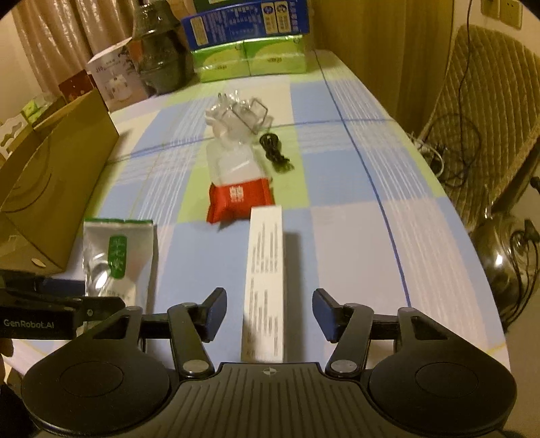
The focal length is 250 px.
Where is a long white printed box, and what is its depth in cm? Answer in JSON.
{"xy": [265, 233], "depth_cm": 14.8}
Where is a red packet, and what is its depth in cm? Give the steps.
Position in the image: (231, 202)
Opposite edges: (210, 203), (272, 197)
Size in the image = sqrt((272 - 210)^2 + (203 - 197)^2) = 62 px
Actual size ≈ 6.5 cm
Distance from the camera = focal length * actual size / size in the image = 250 * 6.5 / 62 = 26.2 cm
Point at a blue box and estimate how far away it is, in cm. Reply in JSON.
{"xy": [248, 20], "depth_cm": 39.6}
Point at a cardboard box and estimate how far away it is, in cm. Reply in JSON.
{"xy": [118, 83], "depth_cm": 49.6}
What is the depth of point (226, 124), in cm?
32.9
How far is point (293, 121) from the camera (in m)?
0.365
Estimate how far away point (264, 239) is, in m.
0.146
